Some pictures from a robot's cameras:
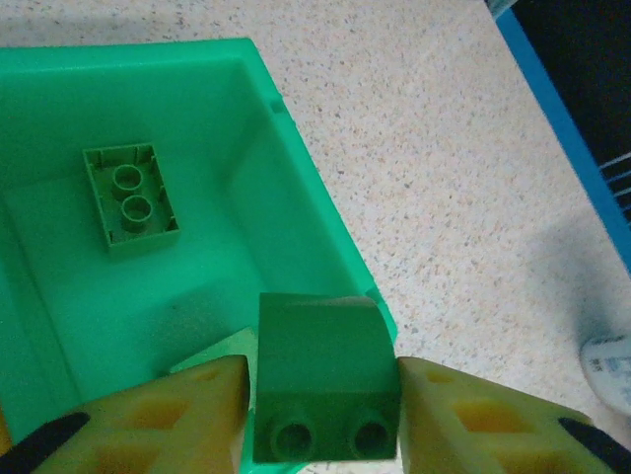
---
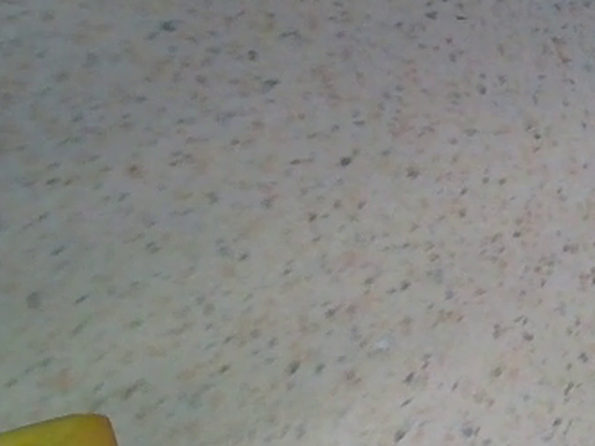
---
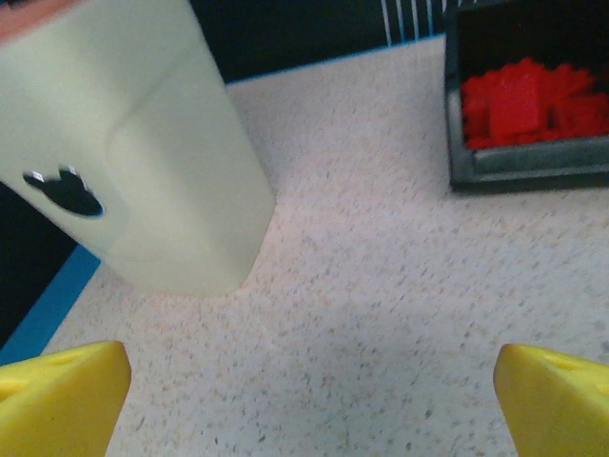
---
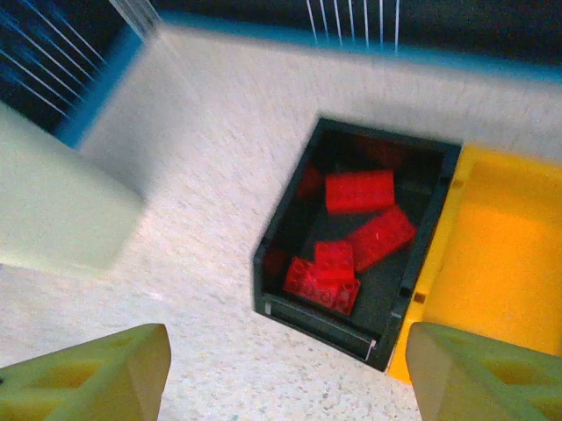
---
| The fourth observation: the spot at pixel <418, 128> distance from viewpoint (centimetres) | 36.1 |
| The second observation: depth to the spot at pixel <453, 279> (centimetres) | 23.5 |
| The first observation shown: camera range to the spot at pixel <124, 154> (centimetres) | 18.1 |
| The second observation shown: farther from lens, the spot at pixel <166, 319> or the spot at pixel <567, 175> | spot at pixel <567, 175> |
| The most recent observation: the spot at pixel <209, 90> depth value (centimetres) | 46.7 |
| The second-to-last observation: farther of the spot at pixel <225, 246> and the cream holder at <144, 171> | spot at pixel <225, 246> |
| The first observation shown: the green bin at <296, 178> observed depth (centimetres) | 15.9 |
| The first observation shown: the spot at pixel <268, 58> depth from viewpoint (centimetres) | 27.1 |
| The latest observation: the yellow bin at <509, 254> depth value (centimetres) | 29.0 |
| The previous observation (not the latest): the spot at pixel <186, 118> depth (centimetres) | 22.6 |
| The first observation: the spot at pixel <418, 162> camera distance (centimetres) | 30.6 |
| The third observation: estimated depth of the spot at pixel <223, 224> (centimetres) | 26.6 |
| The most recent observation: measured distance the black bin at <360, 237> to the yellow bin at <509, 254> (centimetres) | 12.6 |
